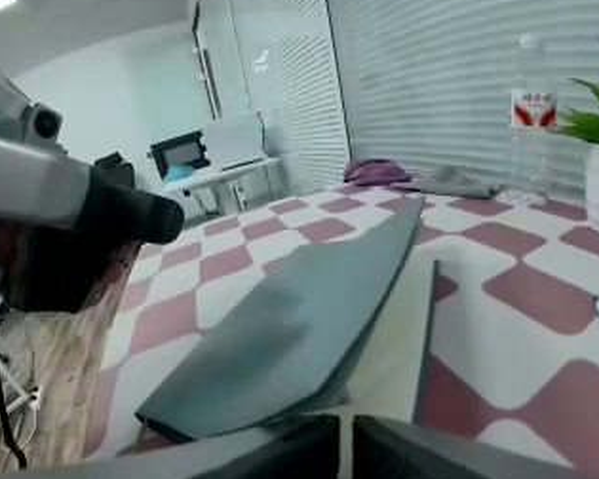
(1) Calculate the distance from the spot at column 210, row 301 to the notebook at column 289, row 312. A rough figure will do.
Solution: 11 centimeters
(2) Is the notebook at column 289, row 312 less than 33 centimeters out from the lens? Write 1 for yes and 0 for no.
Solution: 1
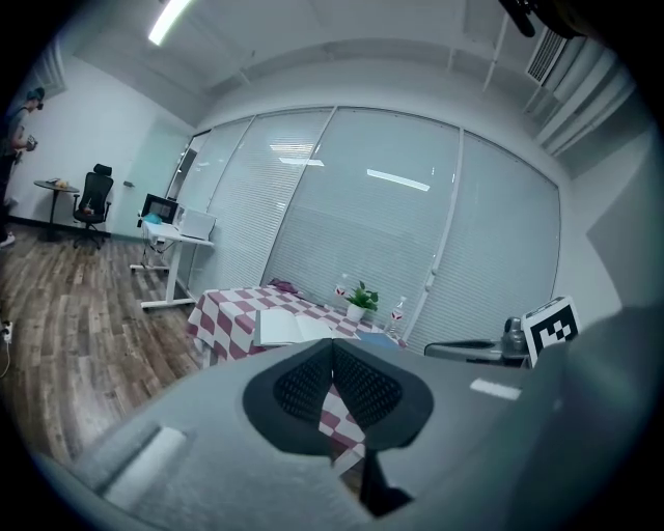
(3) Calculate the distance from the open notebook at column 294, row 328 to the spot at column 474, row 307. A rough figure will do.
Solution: 105 centimeters
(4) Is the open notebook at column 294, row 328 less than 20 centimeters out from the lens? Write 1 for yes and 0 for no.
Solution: 0
